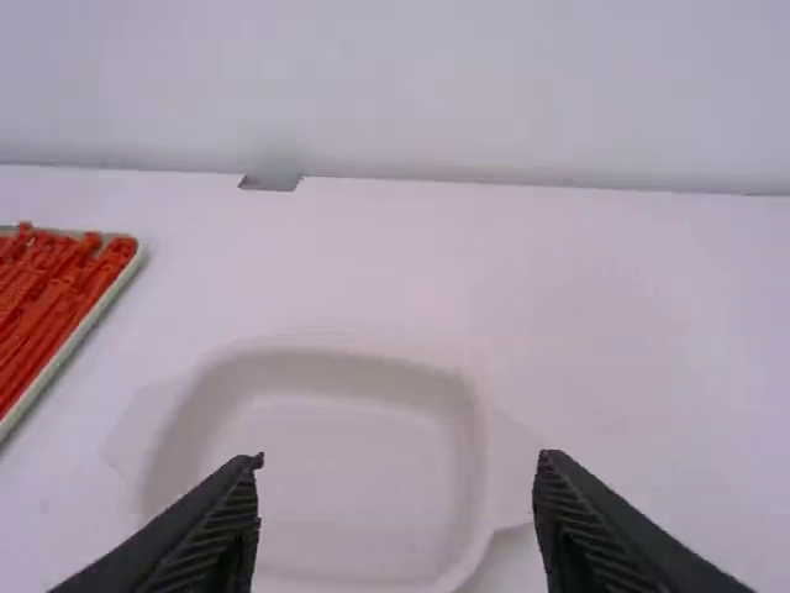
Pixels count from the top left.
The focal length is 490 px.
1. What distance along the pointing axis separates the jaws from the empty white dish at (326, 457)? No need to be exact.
16 cm
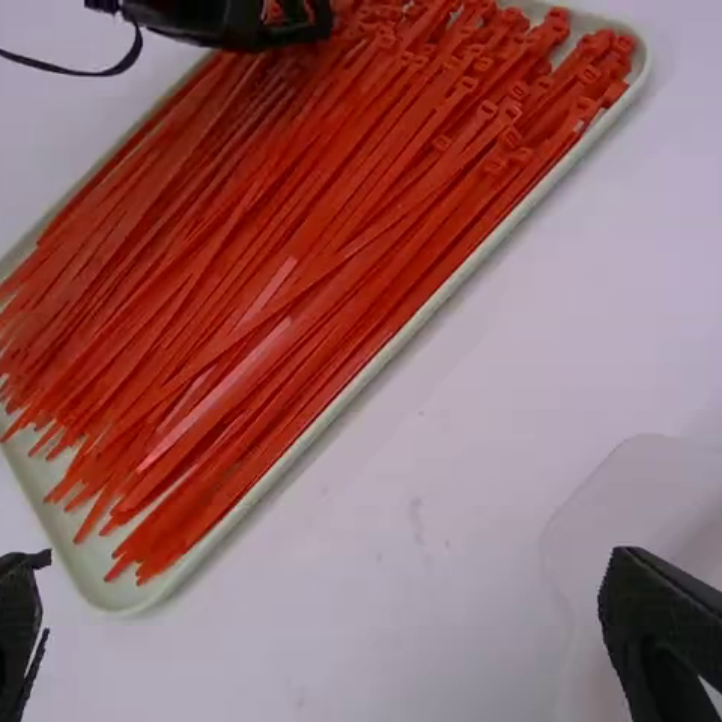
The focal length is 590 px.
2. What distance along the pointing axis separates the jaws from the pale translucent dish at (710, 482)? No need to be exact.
7 cm
